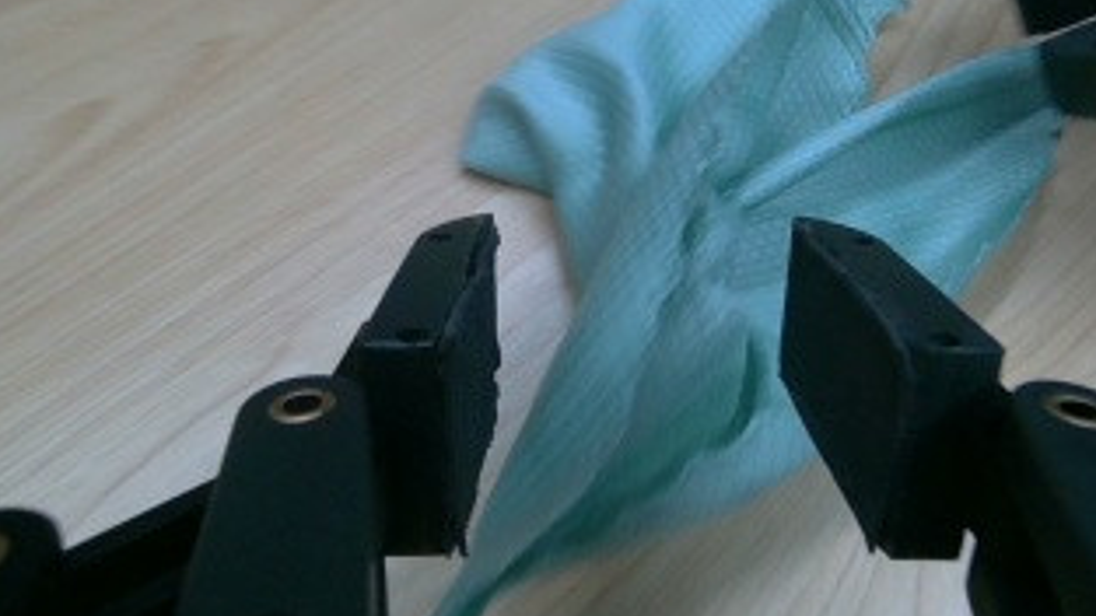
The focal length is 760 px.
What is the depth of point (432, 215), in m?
0.19
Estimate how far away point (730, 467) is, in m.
0.15
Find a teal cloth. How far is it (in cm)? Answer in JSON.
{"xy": [677, 435], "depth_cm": 14.0}
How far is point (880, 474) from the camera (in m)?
0.08
